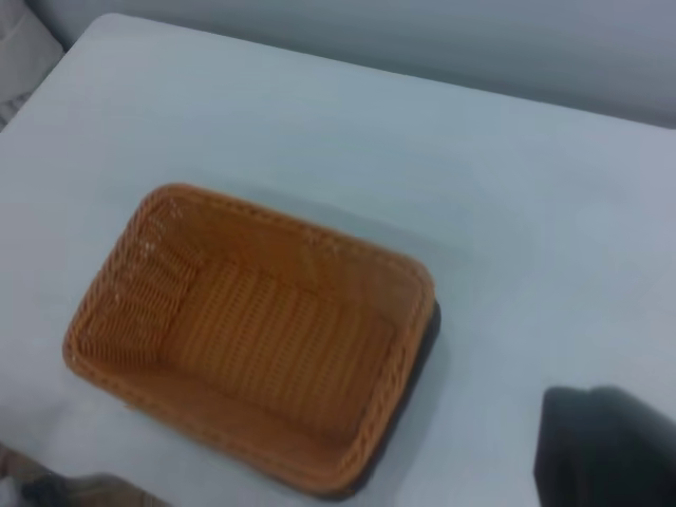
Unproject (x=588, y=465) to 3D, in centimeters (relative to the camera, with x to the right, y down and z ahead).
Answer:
(3.8, 3.1, 9.6)

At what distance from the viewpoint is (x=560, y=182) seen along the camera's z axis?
70.6cm

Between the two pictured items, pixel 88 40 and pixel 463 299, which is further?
pixel 88 40

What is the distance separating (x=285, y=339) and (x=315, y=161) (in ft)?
0.855

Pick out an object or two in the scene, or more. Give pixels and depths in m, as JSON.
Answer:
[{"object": "brown basket", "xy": [255, 326], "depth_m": 0.629}]

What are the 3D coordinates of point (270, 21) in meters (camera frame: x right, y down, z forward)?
(-0.089, -0.344, 0.936)

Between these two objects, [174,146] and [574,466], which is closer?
[574,466]

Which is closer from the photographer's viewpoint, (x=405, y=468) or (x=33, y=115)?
(x=405, y=468)

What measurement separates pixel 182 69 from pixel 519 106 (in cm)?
45.8

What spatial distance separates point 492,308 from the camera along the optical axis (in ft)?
2.098

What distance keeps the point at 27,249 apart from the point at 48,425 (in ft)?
0.760

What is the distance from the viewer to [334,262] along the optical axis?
0.568 m

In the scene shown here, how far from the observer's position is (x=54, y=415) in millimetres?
680

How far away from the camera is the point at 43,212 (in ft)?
2.683

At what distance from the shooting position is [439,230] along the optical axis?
2.302ft

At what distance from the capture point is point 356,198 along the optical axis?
74.8 cm

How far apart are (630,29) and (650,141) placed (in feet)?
0.406

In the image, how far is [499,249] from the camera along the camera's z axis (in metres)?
0.673
